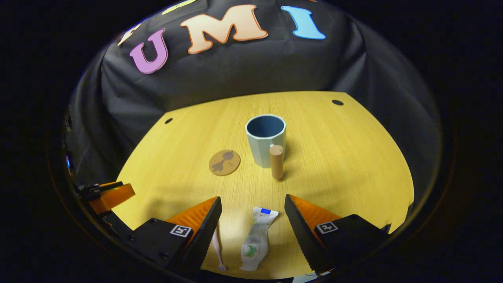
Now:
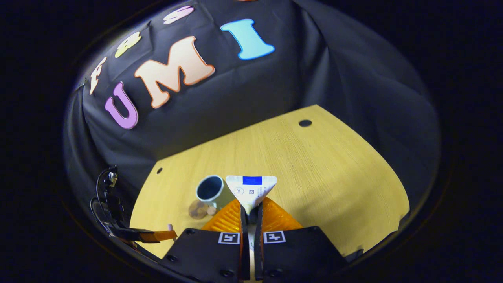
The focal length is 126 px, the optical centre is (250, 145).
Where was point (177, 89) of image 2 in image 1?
[223, 40]
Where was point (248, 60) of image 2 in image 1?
[300, 37]
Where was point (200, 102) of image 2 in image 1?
[242, 58]
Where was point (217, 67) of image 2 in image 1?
[270, 34]
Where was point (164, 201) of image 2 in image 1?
[171, 151]
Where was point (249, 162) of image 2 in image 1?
[287, 120]
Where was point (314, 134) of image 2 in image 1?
[347, 113]
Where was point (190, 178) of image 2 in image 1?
[212, 129]
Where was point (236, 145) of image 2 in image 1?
[269, 105]
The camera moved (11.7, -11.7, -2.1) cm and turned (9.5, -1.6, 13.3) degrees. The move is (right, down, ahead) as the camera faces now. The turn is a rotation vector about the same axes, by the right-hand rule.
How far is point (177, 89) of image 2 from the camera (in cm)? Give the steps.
Same point in image 1: (223, 40)
Lens distortion: too large to triangulate
Estimated depth ~ 44.4 cm
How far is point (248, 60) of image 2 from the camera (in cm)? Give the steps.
Same point in image 1: (300, 37)
Lens distortion: too large to triangulate
Estimated depth ~ 41.9 cm
